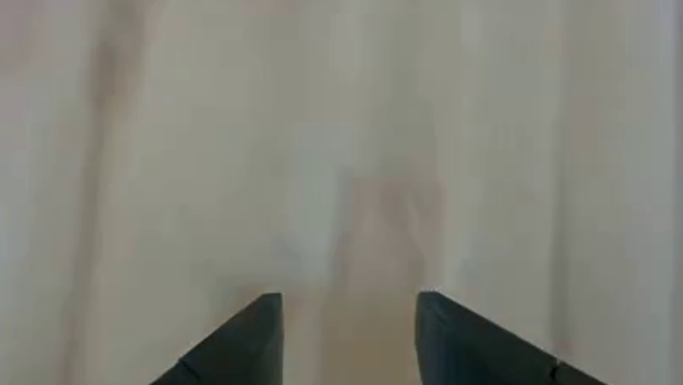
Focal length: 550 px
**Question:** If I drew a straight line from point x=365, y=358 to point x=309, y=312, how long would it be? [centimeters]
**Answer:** Approx. 2.8 cm.

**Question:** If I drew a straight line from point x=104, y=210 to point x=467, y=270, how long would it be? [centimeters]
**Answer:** Approx. 15.1 cm.

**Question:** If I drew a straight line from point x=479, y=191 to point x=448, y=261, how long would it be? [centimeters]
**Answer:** Approx. 3.2 cm.

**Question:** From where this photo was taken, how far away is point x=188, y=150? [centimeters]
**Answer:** Approx. 23.0 cm.

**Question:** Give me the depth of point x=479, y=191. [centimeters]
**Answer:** Approx. 23.0 cm.

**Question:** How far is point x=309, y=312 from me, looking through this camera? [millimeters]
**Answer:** Approx. 219 mm.

